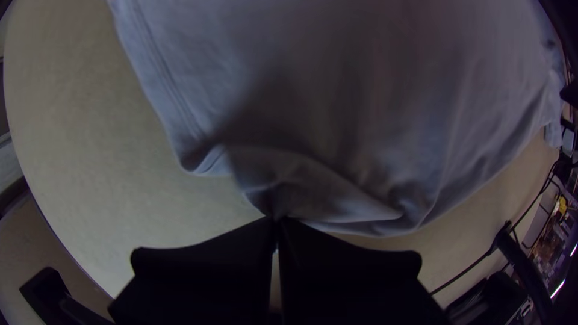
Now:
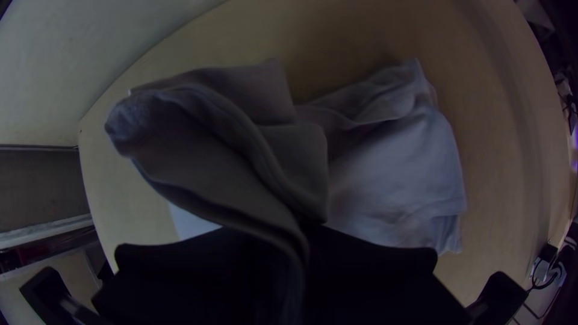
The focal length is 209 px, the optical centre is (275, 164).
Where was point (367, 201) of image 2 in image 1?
out of view
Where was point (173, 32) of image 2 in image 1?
out of view
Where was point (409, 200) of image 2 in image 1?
out of view
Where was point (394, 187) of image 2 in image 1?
out of view
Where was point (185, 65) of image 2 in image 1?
out of view
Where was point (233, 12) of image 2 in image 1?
out of view
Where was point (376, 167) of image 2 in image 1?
out of view
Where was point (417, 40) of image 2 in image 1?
out of view
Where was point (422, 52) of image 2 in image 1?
out of view
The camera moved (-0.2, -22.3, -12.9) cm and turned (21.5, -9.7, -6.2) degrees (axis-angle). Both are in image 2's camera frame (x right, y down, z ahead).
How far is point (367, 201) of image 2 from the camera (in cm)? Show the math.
In image 1: out of view, so can't triangulate
Estimated depth ≈ 18.7 cm
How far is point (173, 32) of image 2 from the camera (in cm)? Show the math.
In image 1: out of view, so can't triangulate
Estimated depth ≈ 26.5 cm
